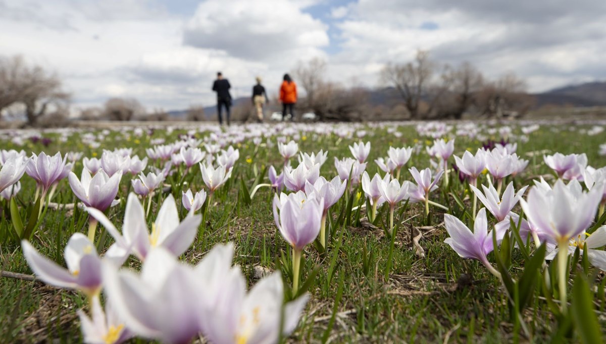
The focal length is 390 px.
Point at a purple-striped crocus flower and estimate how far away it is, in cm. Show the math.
Position in the image: (159, 228)
Edges: (87, 210), (197, 231)
Apparent size = √((197 − 87)² + (231 − 210)²) = 112 px
Physical size ≈ 5.9 cm
Depth = focal length × physical size / apparent size = 390 × 5.9 / 112 = 20.5 cm
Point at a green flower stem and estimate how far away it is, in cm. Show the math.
Position in the image: (562, 273)
Edges: (562, 241), (563, 313)
Apparent size = √((563 − 562)² + (313 − 241)²) = 72 px
Physical size ≈ 4.2 cm
Depth = focal length × physical size / apparent size = 390 × 4.2 / 72 = 22.8 cm
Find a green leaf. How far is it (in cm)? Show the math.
Position in the image: (531, 276)
Edges: (520, 309), (543, 244)
Apparent size = √((543 − 520)² + (309 − 244)²) = 69 px
Physical size ≈ 4.3 cm
Depth = focal length × physical size / apparent size = 390 × 4.3 / 69 = 24.3 cm
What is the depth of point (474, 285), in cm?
30.3
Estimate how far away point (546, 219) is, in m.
0.229
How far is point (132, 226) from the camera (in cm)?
20.6
